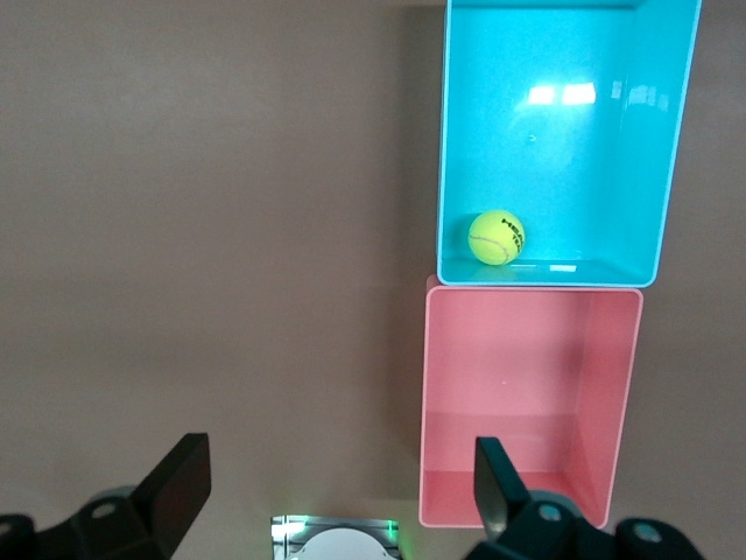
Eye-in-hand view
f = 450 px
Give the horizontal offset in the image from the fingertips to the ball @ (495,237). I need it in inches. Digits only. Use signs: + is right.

6.2

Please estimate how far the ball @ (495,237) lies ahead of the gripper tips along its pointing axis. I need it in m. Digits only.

0.379

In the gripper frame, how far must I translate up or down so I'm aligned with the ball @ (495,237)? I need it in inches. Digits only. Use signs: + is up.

2.7

